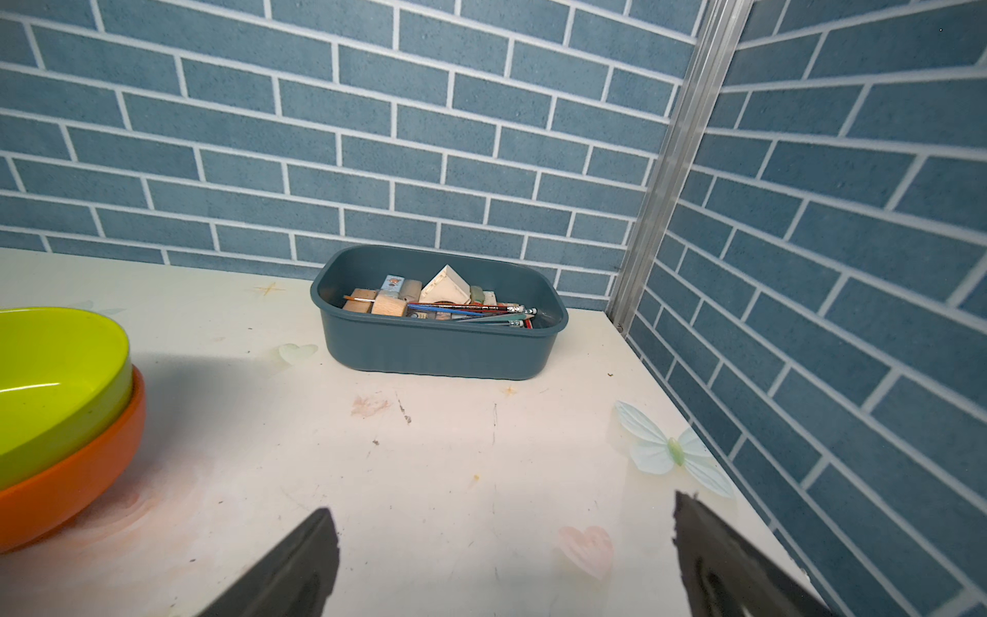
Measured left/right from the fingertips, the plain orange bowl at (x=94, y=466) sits 20.0 centimetres to the left.
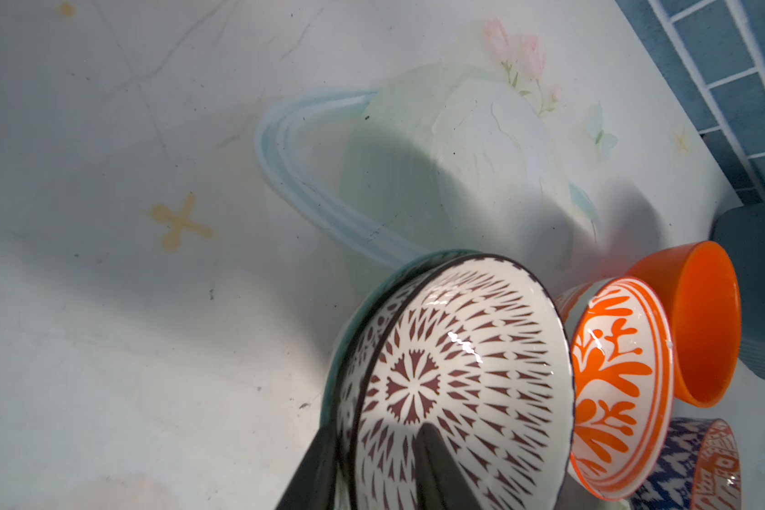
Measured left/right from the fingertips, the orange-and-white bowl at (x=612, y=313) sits 15.2 centimetres to the right.
